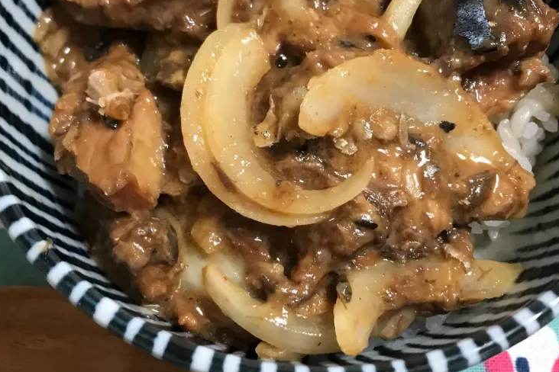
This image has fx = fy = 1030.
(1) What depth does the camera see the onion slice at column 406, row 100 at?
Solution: ~22cm
